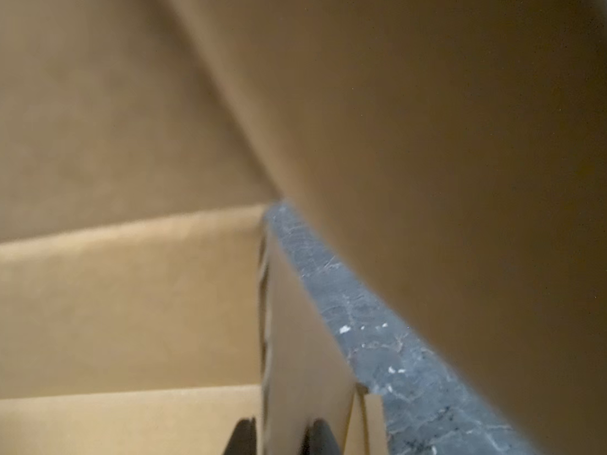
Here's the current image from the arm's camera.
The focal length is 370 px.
hey which is further back, the spot at (201, 425) or the spot at (264, 429)
spot at (201, 425)
From this vantage point, how far off is the spot at (332, 296) (millimetres)? No need to be exact. Just the number.
266
In this photo, does the spot at (309, 438) lie less than 62 mm from the point the shot was taken from?
Nope
depth from camera for the spot at (299, 452)
I need it in millimetres. No need to be exact. Just the number.
84
What is the distance between the spot at (318, 432) and the spot at (264, 429), measured point to point (millimetres)? No need to be exact. Just the number.
21
